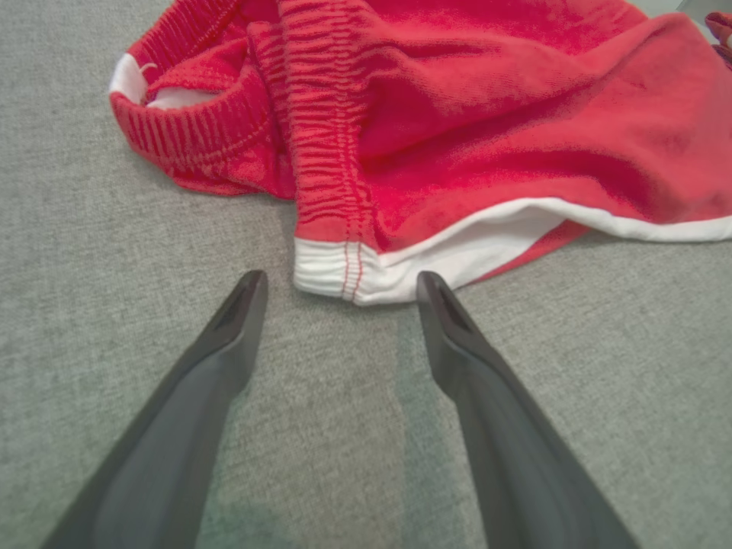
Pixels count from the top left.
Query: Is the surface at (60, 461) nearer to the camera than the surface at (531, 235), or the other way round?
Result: the surface at (60, 461)
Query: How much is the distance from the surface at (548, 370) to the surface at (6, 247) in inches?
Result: about 6.1 inches
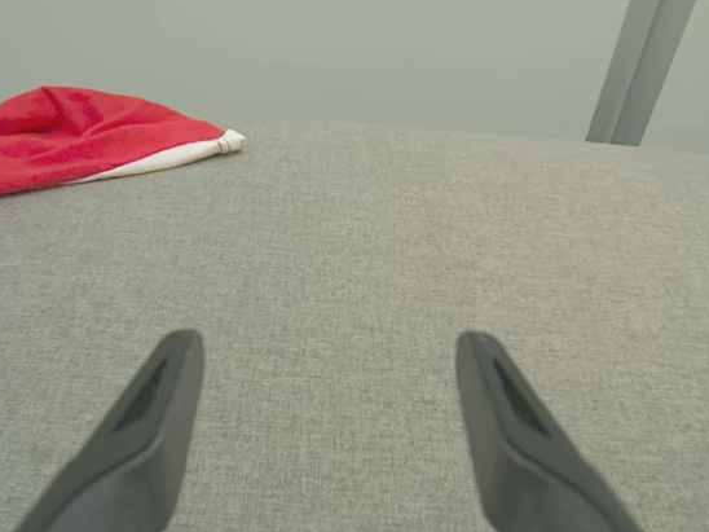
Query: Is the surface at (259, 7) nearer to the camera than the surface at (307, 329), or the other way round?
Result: the surface at (307, 329)
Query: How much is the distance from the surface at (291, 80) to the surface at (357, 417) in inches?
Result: about 22.6 inches
